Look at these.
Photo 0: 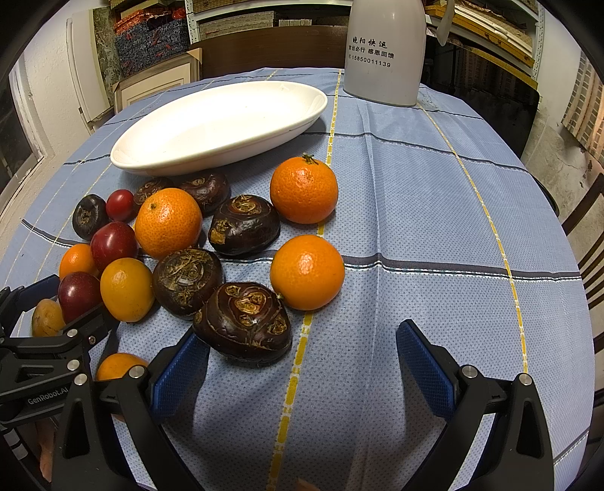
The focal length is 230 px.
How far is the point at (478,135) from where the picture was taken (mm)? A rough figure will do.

250 millimeters.

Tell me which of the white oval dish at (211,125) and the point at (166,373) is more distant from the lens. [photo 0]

The white oval dish at (211,125).

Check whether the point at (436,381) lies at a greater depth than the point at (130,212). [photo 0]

No.

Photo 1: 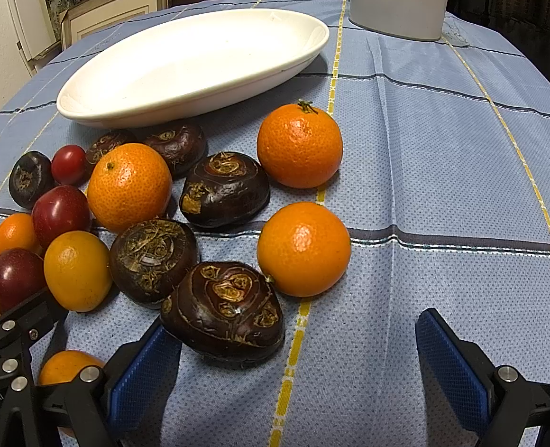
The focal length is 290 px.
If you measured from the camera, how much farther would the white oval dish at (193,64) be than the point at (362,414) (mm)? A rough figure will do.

165 millimeters.

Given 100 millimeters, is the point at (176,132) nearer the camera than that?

No.

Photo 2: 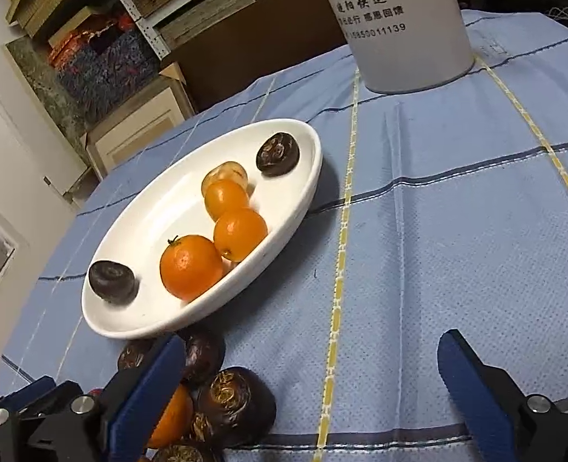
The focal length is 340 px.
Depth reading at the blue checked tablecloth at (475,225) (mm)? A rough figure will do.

172 millimeters.

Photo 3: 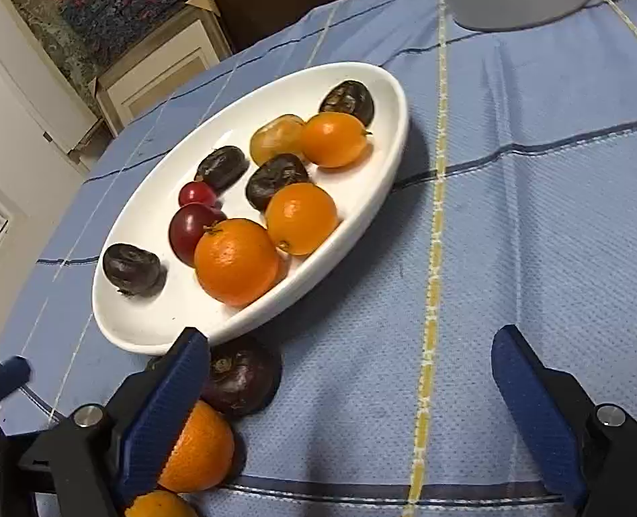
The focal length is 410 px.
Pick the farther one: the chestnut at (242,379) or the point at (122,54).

The point at (122,54).

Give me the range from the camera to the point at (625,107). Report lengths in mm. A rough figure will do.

170 millimeters.

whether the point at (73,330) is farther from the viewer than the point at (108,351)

Yes.

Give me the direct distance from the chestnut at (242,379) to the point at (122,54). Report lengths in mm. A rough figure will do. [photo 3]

1591 millimeters.

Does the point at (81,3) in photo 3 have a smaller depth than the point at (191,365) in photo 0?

No.

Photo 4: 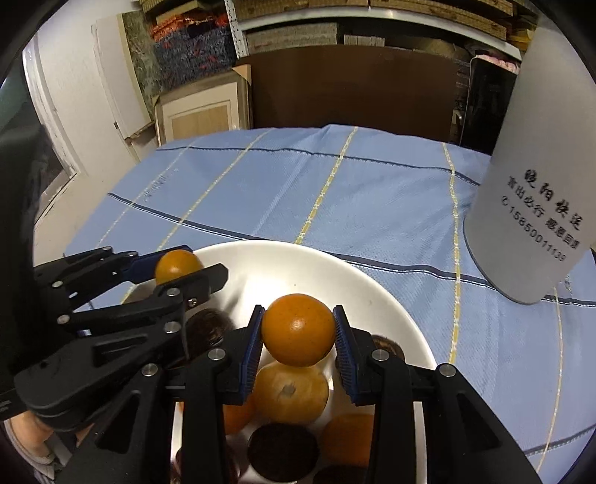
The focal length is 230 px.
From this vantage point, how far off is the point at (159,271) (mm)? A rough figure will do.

128 millimeters.

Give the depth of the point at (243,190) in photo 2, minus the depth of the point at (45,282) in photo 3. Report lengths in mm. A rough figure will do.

-194 millimeters.

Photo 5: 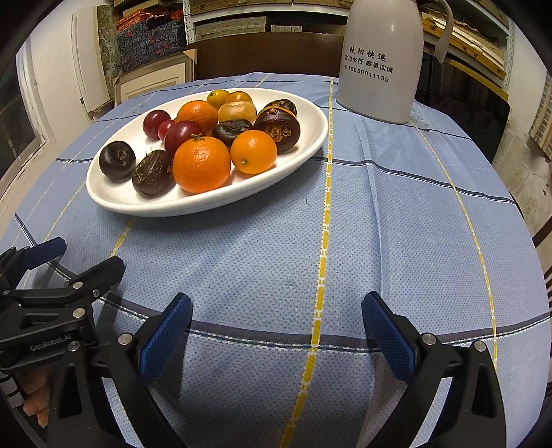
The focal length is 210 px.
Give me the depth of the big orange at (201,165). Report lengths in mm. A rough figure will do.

131 millimeters.

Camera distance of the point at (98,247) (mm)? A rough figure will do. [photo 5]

136 millimeters.

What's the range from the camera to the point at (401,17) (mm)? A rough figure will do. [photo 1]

278 millimeters.

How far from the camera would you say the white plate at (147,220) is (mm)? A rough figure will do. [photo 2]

365 millimeters.

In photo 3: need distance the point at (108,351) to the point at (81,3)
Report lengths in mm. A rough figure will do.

1553 millimeters.

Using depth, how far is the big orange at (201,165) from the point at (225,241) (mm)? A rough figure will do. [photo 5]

55 millimeters.

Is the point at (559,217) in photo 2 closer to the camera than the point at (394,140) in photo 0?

Yes.

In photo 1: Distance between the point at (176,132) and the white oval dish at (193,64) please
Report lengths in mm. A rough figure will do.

139 millimeters.

